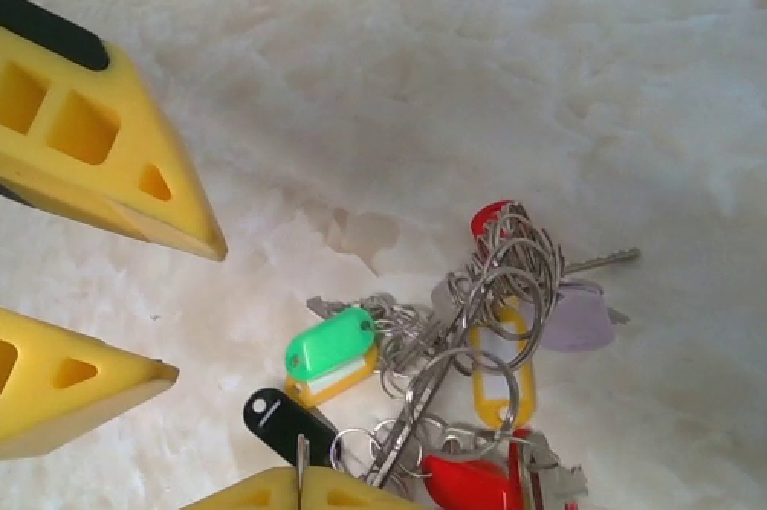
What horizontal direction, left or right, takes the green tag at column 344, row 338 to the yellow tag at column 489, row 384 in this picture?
right

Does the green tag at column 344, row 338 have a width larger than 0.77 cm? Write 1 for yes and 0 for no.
1

